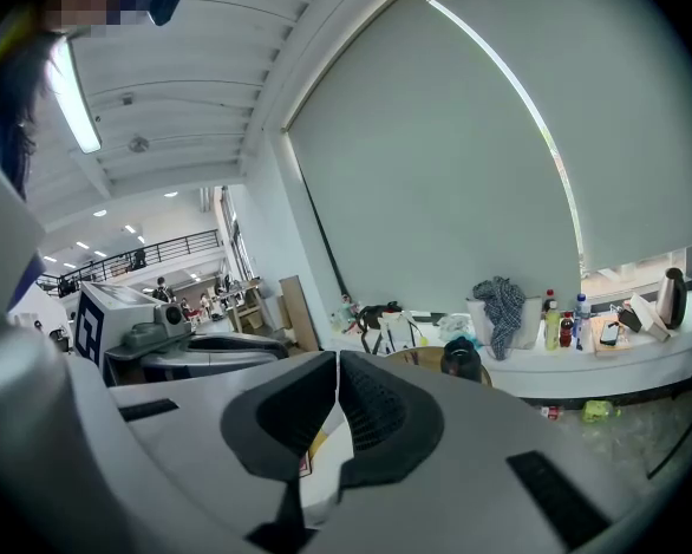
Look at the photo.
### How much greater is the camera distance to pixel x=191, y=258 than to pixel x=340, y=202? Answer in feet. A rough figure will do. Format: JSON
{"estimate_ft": 13}

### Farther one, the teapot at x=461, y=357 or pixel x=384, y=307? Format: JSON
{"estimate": "pixel x=384, y=307"}

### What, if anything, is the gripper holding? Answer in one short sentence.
It doesn't appear to be holding anything, though something white shows through the gap between its jaws.

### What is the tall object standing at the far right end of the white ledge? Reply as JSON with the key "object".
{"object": "kettle"}

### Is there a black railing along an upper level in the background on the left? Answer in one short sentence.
Yes, a black railing runs along the upper level on the left.

